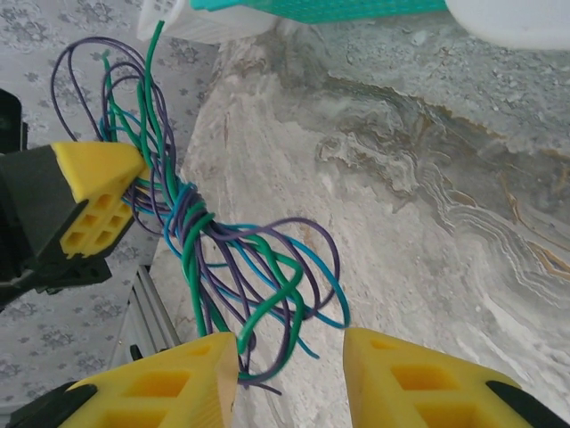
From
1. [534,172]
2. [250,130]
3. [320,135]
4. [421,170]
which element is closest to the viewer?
[534,172]

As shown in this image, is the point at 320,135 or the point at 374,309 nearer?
the point at 374,309

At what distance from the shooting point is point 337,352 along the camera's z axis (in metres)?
0.23

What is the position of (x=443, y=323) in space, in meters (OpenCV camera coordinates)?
(0.082, 0.057, 0.181)

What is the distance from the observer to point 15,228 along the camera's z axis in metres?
0.17

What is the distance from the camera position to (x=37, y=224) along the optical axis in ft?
0.55

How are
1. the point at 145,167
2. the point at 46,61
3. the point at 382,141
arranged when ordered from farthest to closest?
the point at 46,61 > the point at 382,141 > the point at 145,167

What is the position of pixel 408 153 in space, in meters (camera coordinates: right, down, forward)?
(0.076, -0.038, 0.217)

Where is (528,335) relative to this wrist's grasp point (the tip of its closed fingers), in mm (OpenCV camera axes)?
(105, 18, 57)

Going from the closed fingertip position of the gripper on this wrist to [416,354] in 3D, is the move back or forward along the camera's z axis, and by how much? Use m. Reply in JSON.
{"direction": "back", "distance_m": 0.019}

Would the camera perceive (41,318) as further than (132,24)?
Yes

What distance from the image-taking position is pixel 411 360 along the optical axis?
2.82 inches

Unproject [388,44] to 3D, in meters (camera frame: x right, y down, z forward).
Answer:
(0.073, -0.121, 0.246)

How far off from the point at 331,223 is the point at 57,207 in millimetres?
171

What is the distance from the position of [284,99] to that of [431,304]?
0.775 ft

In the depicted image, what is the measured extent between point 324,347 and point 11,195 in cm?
20.5

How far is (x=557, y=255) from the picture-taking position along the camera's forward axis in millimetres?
148

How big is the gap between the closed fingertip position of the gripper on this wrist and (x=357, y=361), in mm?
22

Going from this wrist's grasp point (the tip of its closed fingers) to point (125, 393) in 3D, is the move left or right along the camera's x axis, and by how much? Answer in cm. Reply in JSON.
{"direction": "left", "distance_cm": 3.0}

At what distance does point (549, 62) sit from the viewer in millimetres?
163

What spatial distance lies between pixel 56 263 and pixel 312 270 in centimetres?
16.5

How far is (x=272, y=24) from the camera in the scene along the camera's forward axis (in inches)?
14.55

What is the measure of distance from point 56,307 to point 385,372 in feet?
2.14

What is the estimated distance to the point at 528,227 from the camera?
15.8 centimetres

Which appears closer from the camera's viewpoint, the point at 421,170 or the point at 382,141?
the point at 421,170

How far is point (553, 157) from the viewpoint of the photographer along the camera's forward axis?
15.5 centimetres

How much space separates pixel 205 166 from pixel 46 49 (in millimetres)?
260
